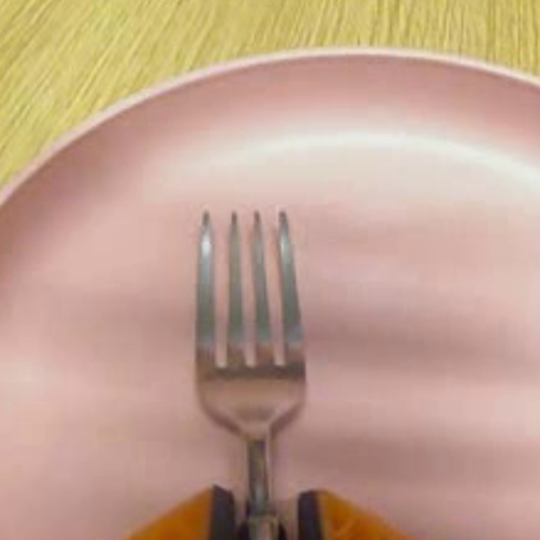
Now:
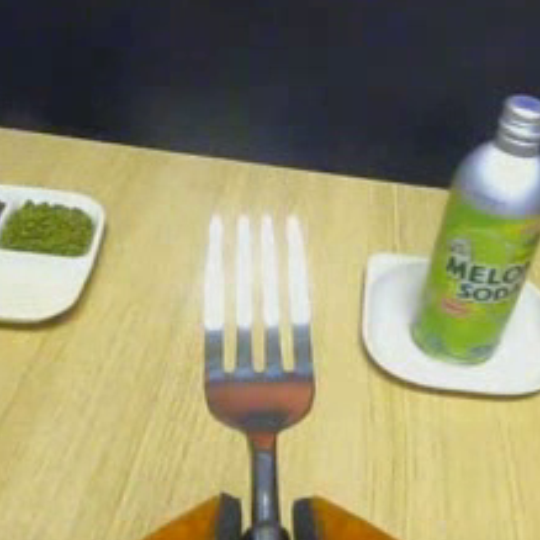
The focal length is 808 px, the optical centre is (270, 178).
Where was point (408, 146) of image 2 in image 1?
out of view
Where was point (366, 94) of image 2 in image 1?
out of view
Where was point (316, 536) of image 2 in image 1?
on the gripper
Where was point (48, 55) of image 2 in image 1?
out of view
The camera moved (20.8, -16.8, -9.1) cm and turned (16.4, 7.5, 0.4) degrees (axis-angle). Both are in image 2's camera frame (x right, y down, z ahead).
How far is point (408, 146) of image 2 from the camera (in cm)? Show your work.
In image 1: out of view, so can't triangulate
Depth ≈ 80.2 cm
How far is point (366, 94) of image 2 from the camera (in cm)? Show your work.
In image 1: out of view, so can't triangulate
Depth ≈ 77.8 cm
